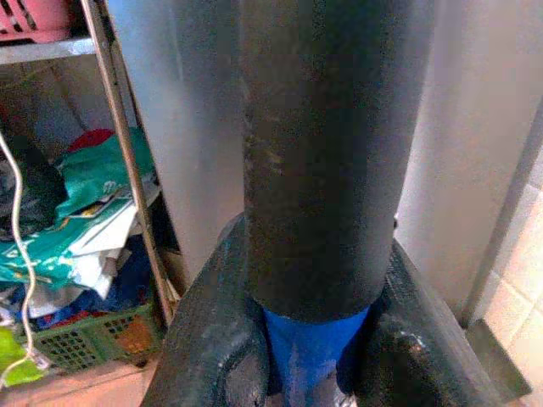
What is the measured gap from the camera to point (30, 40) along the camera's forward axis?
525 millimetres

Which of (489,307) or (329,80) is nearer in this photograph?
(329,80)

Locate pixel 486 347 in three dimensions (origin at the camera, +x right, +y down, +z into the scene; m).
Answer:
(0.518, 0.350, 0.822)

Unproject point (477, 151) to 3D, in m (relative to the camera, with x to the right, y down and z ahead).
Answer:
(0.307, -0.073, 0.509)

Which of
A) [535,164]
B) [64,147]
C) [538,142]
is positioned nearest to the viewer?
[538,142]

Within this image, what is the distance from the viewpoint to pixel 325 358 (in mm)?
61

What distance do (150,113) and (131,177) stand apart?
0.330m

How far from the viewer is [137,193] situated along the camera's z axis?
0.678 meters

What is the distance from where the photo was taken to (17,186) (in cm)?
54.1

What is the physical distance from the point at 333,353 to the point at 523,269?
0.830m

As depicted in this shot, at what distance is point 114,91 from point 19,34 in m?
0.138

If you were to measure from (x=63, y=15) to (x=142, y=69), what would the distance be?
0.975 feet

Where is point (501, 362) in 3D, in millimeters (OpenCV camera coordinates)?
(536, 375, 800)

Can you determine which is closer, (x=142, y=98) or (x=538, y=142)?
(x=142, y=98)

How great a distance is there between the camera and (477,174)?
21.05 inches

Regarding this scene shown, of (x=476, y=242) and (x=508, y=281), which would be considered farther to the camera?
(x=508, y=281)

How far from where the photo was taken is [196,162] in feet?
1.319

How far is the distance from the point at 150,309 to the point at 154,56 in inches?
25.45

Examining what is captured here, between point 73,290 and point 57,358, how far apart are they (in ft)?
0.579

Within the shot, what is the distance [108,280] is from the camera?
0.670 metres

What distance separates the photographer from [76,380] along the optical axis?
0.935 meters

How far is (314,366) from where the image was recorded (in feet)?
0.203

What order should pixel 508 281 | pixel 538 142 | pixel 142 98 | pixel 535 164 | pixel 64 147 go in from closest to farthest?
pixel 142 98, pixel 538 142, pixel 535 164, pixel 508 281, pixel 64 147
